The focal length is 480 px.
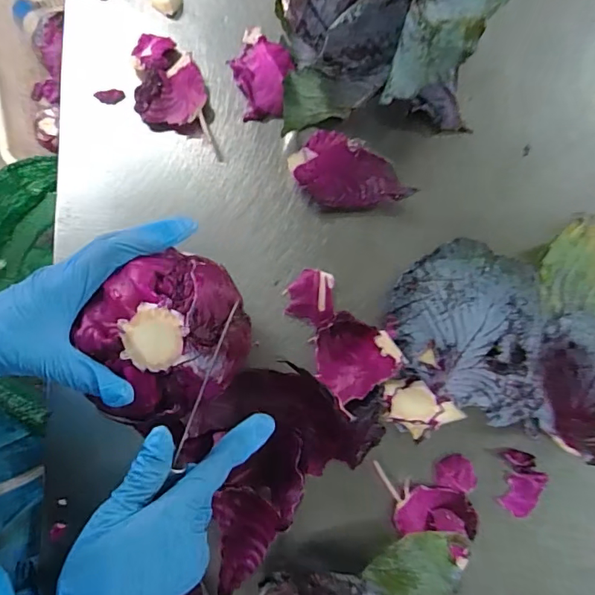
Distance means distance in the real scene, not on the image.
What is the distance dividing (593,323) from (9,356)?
474mm

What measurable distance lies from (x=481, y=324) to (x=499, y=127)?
221 mm

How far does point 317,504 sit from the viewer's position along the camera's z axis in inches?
17.75

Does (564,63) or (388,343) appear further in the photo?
(564,63)

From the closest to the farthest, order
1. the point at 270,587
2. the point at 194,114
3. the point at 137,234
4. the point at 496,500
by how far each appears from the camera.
the point at 137,234 < the point at 270,587 < the point at 496,500 < the point at 194,114

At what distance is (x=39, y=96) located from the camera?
123.2cm

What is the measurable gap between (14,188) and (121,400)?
0.454 metres

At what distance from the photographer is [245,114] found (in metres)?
0.496

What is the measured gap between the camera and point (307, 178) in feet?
1.572

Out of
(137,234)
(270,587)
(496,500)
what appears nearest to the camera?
(137,234)

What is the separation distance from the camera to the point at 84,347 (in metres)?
0.318

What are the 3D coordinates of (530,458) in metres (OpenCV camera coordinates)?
(0.211, 0.147, 0.435)

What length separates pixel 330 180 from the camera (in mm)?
481

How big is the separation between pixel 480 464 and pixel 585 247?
0.235 m

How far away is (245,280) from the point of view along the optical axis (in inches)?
18.47

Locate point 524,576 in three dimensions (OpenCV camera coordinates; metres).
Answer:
(0.203, 0.249, 0.427)

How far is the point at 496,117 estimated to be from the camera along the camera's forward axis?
506 mm

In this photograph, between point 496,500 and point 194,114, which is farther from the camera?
point 194,114

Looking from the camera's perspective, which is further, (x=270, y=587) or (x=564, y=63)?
(x=564, y=63)

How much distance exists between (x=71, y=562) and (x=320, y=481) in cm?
25.0

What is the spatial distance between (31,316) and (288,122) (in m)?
0.305

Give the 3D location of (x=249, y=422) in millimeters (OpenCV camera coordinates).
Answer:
(-34, 88, 340)

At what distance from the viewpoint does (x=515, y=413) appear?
1.229 ft
